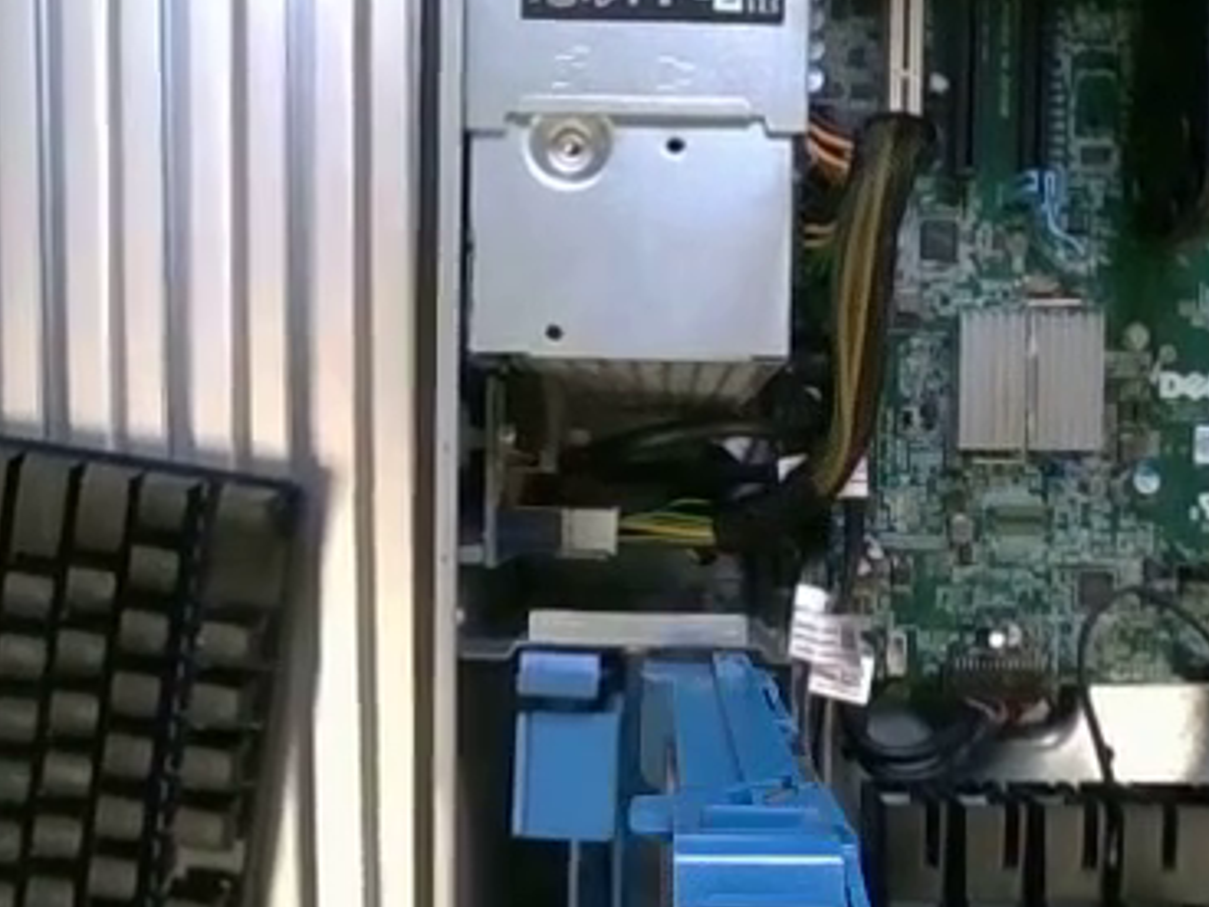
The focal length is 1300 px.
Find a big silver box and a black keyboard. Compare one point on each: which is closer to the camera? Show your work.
Big silver box: at (629, 136), depth ≈ 25.1 cm
Black keyboard: at (80, 642), depth ≈ 39.0 cm
Compare the depths: 25.1 < 39.0
Closer to the camera: big silver box
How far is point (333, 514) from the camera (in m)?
0.42
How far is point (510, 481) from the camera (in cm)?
29.6
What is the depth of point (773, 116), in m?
0.25
